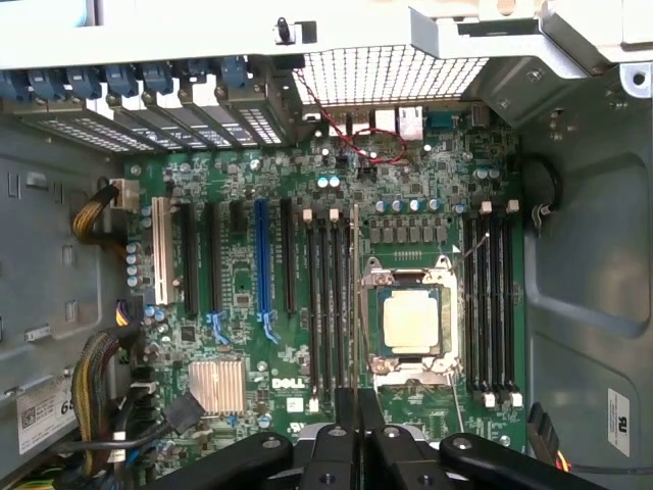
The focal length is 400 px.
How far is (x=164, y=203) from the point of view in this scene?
12.60 inches

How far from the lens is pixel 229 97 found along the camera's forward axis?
21.9cm

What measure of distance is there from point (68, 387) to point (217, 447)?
12.7cm

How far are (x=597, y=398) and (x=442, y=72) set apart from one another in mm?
212

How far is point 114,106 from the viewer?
0.224 metres

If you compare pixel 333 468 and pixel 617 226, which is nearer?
pixel 333 468

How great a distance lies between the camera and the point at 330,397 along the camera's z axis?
32.5cm

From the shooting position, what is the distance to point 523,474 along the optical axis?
0.286 ft

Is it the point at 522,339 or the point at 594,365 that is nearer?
the point at 594,365

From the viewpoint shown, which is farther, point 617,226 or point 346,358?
point 346,358

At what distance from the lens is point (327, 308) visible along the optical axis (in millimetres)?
325

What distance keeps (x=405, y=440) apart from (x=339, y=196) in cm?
24.0

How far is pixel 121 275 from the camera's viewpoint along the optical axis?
1.091 feet

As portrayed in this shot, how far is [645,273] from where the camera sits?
0.191 meters

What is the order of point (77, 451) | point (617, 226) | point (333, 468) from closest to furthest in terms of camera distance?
1. point (333, 468)
2. point (617, 226)
3. point (77, 451)

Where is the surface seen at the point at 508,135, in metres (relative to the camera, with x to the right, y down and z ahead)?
(0.146, -0.091, 0.318)

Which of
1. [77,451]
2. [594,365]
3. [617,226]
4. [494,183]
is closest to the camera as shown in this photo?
[617,226]

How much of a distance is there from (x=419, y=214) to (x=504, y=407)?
0.170 meters

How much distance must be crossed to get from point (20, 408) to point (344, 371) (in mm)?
216

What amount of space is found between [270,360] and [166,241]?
129mm

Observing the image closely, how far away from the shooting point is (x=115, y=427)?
11.66 inches

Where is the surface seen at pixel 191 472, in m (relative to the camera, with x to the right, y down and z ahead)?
(-0.029, 0.048, 0.087)

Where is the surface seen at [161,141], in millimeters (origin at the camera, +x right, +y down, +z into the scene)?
(-128, -85, 312)
